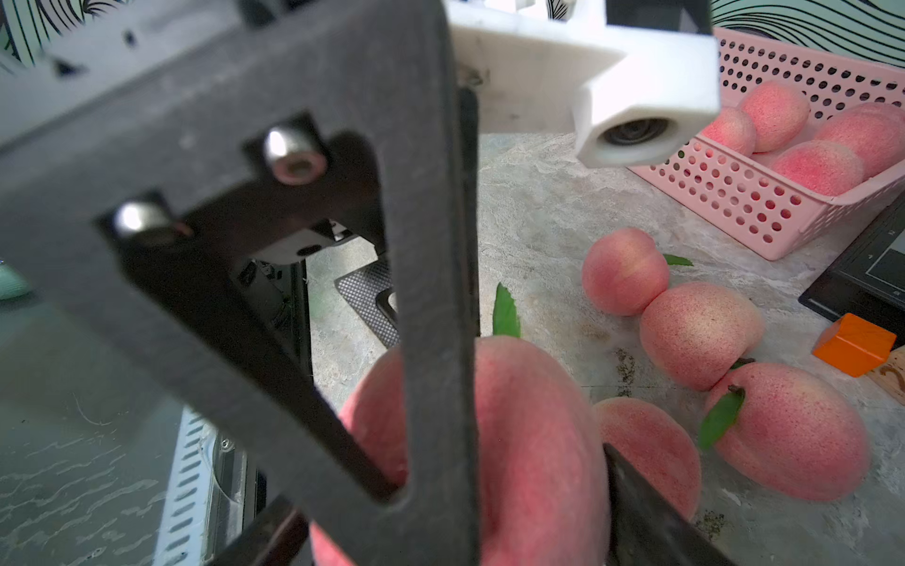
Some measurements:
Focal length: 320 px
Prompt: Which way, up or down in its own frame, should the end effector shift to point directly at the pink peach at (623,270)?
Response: down

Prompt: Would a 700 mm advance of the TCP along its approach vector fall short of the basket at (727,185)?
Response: no

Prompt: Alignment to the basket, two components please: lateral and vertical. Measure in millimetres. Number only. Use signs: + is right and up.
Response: 276, 22

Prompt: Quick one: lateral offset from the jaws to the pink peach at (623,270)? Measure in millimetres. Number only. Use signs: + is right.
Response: 137

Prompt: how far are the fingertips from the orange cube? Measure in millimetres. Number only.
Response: 337

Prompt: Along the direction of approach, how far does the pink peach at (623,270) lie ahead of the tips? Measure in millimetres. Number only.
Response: 184

